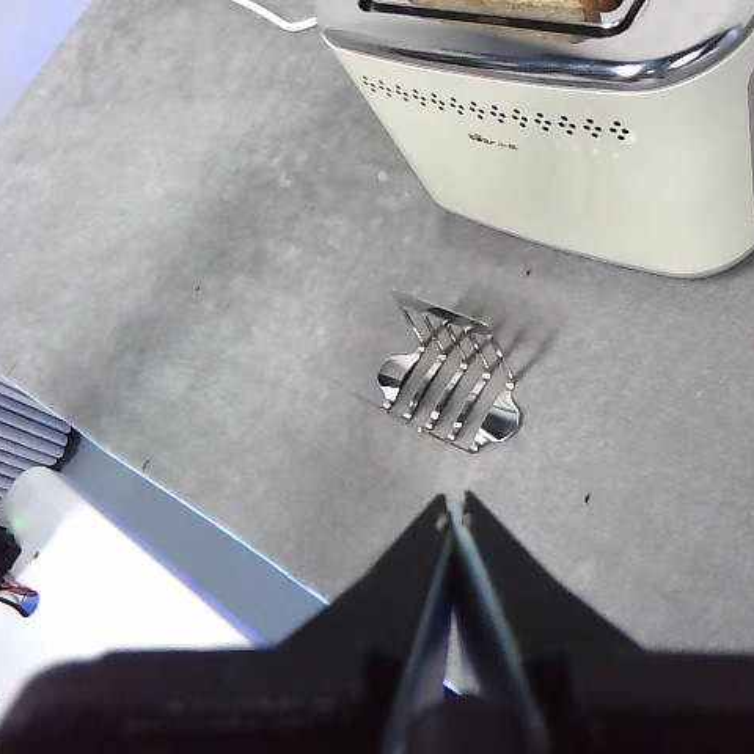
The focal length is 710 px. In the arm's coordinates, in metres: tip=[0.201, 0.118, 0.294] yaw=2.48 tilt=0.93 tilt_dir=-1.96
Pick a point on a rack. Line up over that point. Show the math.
Rack: at (448, 379)
Going straight down, the gripper lands at: (642, 697)
Error right in the picture ≈ -0.104 m
Error up in the picture ≈ 0.198 m
Picture right, in the arm's axes = (cos(yaw), sin(yaw)) = (cos(2.48), sin(2.48)) = (-0.789, 0.614)
Picture up, in the arm's axes = (-sin(yaw), cos(yaw)) = (-0.614, -0.789)
Move = error right · picture right + error up · picture up = -0.104 · (-0.789, 0.614) + 0.198 · (-0.614, -0.789) = (-0.040, -0.220) m
Target = tip + move = (0.201, 0.118) + (-0.040, -0.220) = (0.161, -0.102) m
Length of the move = √((-0.040)² + (-0.220)²) = 0.224 m
Lined up before moving (within 0.02 m)? 0.224 ≥ 0.02, so no
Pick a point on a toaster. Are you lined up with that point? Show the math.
Toaster: at (600, 140)
Going straight down, the gripper lands at: (642, 697)
Error right in the picture ≈ 0.024 m (as if seen from straight overhead; perspective puts the point's pixel left of the landing spot)
Error up in the picture ≈ 0.228 m
Picture right, in the arm's axes = (cos(yaw), sin(yaw)) = (cos(2.48), sin(2.48)) = (-0.789, 0.614)
Picture up, in the arm's axes = (-sin(yaw), cos(yaw)) = (-0.614, -0.789)
Move = error right · picture right + error up · picture up = 0.024 · (-0.789, 0.614) + 0.228 · (-0.614, -0.789) = (-0.159, -0.165) m
Target = tip + move = (0.201, 0.118) + (-0.159, -0.165) = (0.042, -0.047) m
Length of the move = √((-0.159)² + (-0.165)²) = 0.229 m
Lined up (within 0.02 m)? 0.229 ≥ 0.02, so no
